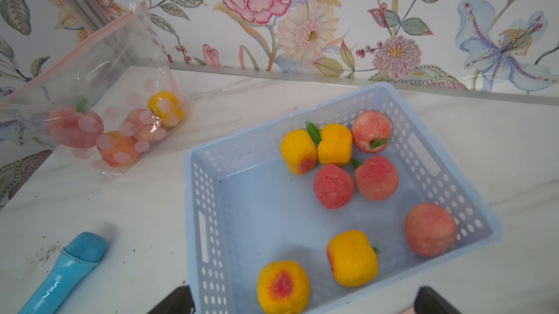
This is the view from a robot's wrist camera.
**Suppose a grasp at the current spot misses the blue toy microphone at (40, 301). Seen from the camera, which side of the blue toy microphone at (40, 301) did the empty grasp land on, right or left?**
right

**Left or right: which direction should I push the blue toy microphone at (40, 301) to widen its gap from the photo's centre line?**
left

